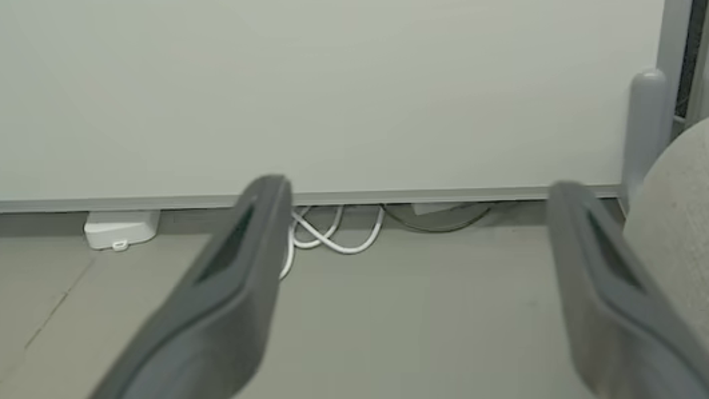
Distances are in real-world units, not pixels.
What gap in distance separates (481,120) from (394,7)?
0.174 m

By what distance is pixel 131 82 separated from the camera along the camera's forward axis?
2.643 ft

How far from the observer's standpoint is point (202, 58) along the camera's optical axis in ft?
2.533

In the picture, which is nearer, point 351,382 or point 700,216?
point 700,216

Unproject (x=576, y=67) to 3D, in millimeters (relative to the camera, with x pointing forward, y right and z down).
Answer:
(712, 251, -151)

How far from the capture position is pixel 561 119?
0.754 metres

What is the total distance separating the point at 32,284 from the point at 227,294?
928 mm

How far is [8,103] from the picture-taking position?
0.848 m

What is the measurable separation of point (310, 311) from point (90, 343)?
0.261 m

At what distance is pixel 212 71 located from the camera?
0.781 metres

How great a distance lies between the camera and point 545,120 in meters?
0.759

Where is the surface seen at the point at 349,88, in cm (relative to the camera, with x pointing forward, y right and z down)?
(76.9, -0.7, -13.2)

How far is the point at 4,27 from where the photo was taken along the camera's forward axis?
78.3 centimetres

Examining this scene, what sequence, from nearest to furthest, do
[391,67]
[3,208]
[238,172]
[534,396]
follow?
[534,396] < [391,67] < [238,172] < [3,208]

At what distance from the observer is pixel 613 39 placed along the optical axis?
686 millimetres

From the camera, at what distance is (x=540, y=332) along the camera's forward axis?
72.7 centimetres

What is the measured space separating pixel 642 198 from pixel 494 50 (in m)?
0.298

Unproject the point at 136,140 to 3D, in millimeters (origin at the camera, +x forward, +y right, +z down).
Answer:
(857, -276, -76)

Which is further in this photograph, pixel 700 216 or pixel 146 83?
pixel 146 83

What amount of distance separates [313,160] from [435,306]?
240 mm

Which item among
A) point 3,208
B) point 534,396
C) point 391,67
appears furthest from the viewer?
point 3,208

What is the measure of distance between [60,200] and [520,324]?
2.099 feet
